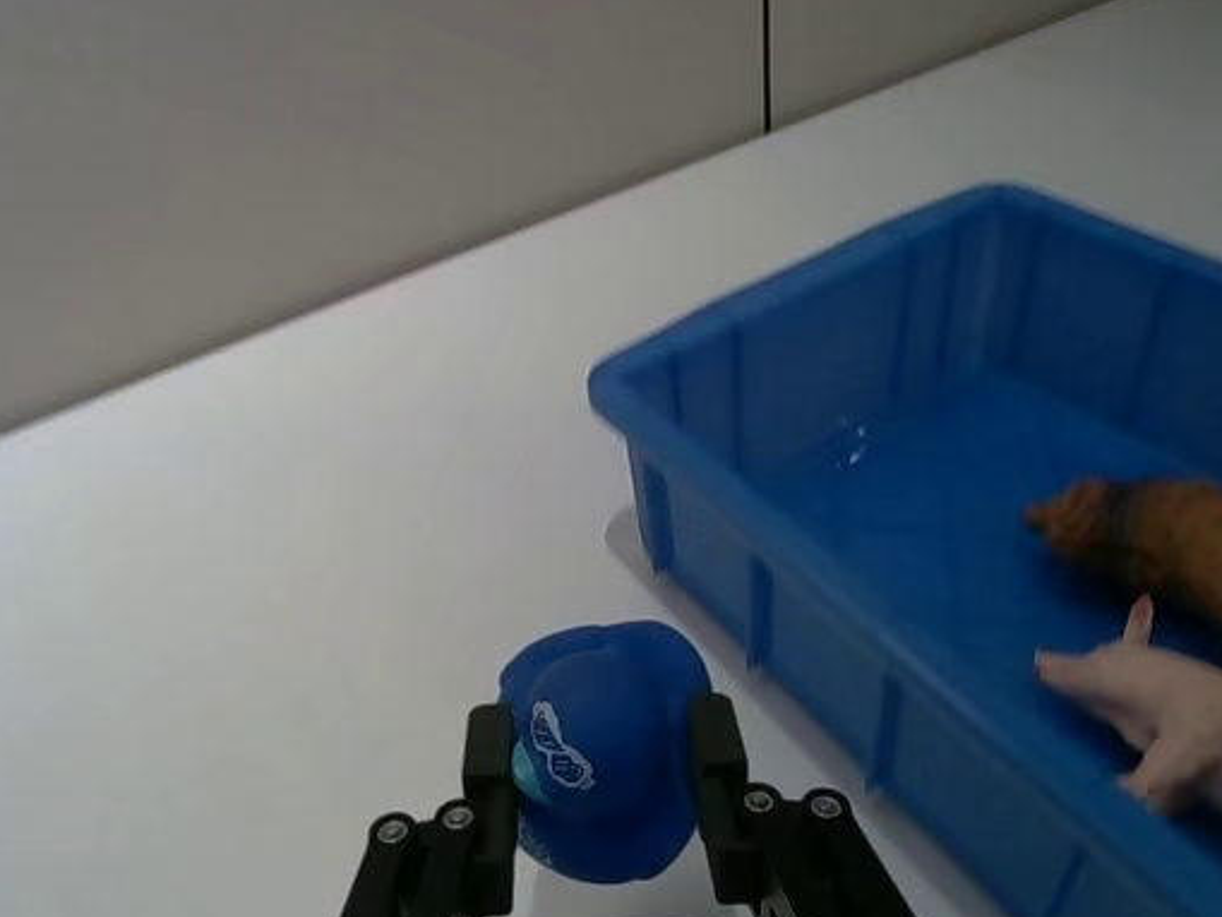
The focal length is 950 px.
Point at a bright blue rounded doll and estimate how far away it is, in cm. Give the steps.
Location: (598, 750)
Edges: (596, 626), (633, 880)
Apparent span = sqrt((633 - 596)^2 + (880 - 626)^2) = 257 px
Real span: about 4.5 cm
Distance = focal length * real span / apparent span = 950 * 4.5 / 257 = 16.6 cm
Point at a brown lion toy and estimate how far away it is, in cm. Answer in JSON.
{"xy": [1203, 550], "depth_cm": 23.5}
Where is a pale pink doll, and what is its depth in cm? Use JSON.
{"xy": [1203, 721], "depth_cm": 20.4}
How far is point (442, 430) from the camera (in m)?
0.367
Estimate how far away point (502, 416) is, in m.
0.369
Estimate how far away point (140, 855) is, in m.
0.244
